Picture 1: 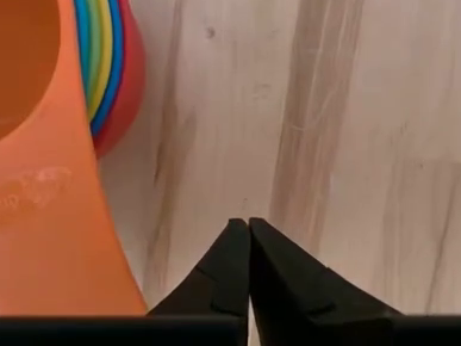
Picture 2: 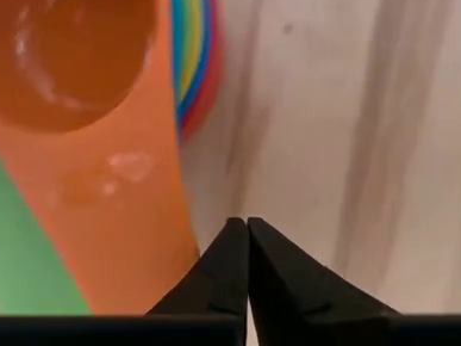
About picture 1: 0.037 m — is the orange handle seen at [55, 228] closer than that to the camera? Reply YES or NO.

NO

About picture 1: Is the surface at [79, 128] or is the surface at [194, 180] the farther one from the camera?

The surface at [194, 180]

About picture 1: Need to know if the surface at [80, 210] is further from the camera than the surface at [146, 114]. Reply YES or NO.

NO

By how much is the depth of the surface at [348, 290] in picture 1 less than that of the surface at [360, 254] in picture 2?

0.089 m

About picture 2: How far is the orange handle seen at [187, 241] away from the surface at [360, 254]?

Roughly 0.087 m

